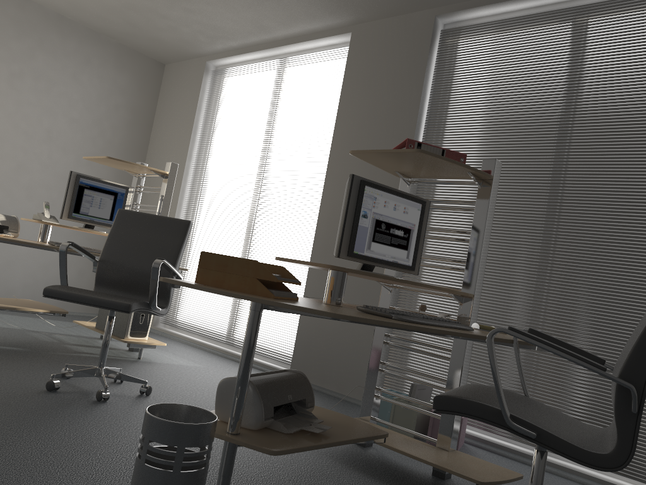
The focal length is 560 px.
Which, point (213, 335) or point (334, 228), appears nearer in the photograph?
point (334, 228)

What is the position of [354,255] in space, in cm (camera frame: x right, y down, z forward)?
(14, 6, 247)

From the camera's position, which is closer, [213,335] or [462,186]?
[462,186]

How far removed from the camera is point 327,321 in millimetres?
4351

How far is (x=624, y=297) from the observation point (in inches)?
123

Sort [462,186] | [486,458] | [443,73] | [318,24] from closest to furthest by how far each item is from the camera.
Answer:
[486,458] < [462,186] < [443,73] < [318,24]

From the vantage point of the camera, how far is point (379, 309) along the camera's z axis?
2.00 metres

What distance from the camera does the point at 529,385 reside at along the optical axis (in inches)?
132

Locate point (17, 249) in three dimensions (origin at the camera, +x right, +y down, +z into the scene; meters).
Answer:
(-3.01, 0.07, 5.52)

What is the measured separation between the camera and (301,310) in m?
1.70

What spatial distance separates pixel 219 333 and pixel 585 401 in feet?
11.0

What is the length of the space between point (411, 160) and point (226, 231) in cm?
327

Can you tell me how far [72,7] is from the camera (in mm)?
5416

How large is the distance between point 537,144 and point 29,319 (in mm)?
4580

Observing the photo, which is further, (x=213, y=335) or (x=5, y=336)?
(x=213, y=335)

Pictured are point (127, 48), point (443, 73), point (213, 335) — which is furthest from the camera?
point (127, 48)

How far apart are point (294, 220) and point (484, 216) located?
2514 millimetres

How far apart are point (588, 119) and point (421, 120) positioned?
118 cm

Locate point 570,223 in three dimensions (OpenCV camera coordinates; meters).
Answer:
(1.49, -0.12, 3.37)

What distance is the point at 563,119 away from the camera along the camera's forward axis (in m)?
3.51

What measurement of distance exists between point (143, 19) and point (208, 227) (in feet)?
6.90

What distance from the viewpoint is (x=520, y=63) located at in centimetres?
376

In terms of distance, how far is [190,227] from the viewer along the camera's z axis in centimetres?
349
